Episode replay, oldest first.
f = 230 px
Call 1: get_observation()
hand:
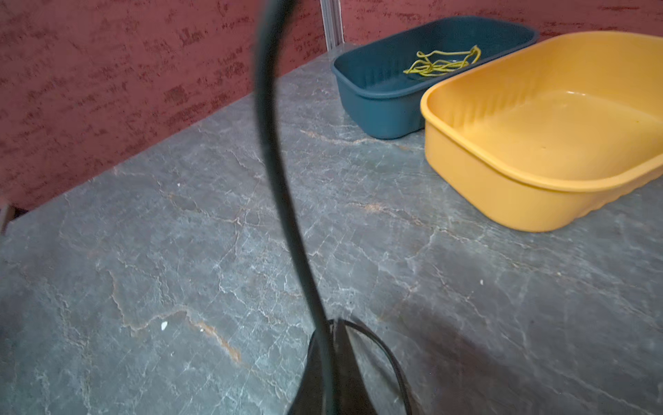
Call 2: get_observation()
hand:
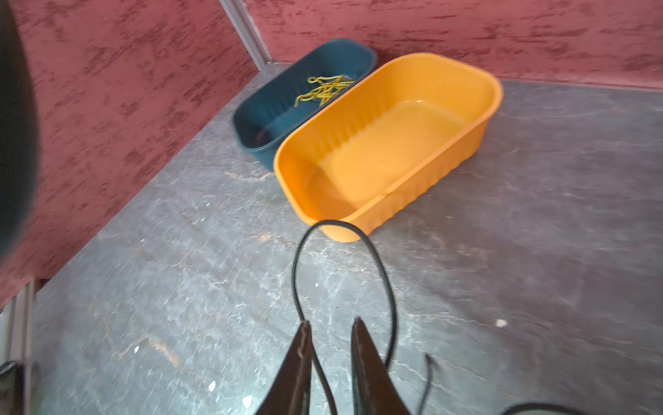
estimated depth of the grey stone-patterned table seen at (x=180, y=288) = 338 mm
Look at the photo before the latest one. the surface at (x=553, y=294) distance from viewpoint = 164 mm
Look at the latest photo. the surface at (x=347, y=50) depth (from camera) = 406 mm
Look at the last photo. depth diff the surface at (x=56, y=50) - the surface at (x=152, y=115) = -133 mm
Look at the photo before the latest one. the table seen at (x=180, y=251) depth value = 251 mm
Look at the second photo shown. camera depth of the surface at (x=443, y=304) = 212 mm
